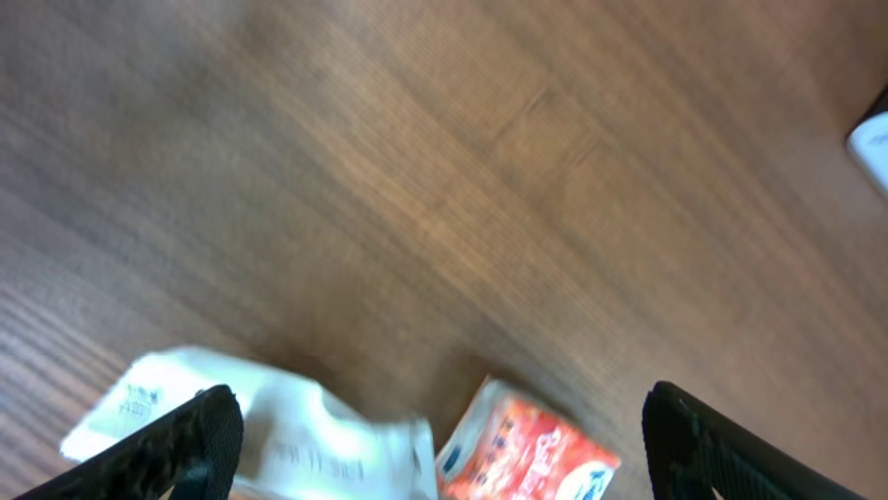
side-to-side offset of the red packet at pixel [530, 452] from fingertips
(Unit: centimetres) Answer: Roughly 3.9 cm right.
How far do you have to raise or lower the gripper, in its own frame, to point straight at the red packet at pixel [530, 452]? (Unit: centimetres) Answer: The gripper should go 9.6 cm down.
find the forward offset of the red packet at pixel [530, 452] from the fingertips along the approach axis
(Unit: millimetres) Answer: About 69 mm, forward only.
